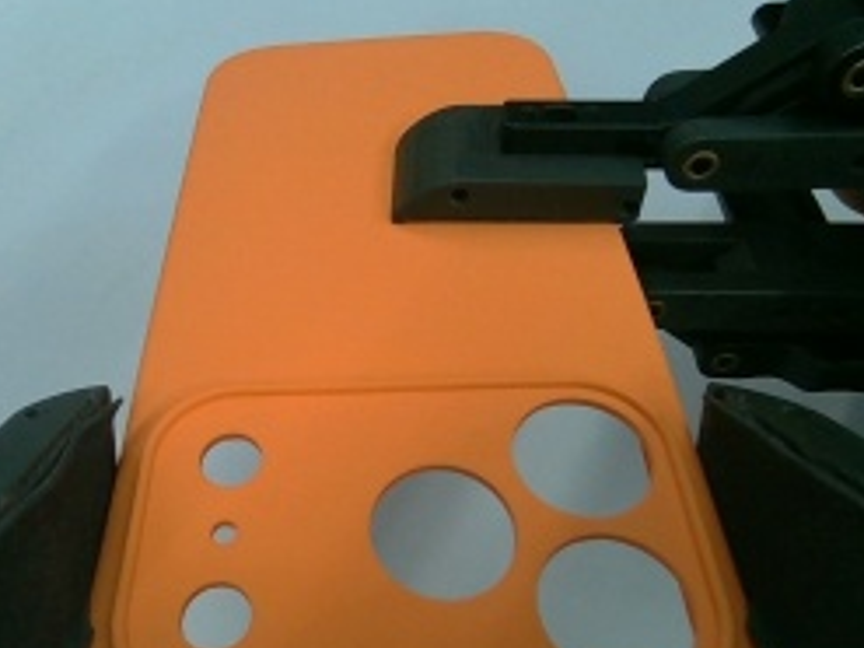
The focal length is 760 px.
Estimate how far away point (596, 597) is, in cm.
25.4
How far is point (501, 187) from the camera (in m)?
0.104
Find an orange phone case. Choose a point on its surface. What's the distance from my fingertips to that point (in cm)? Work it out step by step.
Where the fingertips would meet: pixel (388, 435), depth ~ 11.4 cm
Orange phone case: pixel (365, 341), depth ~ 9.4 cm
Ahead = object depth - fingertip depth = 9.4 - 11.4 = -2.0 cm
Right of the fingertips ~ -0.4 cm
Down from the fingertips ~ -1.3 cm
Total distance = sqrt(ahead**2 + right**2 + down**2) = sqrt((-2.0)**2 + (-0.4)**2 + (-1.3)**2) = 2.4 cm
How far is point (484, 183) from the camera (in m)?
0.104
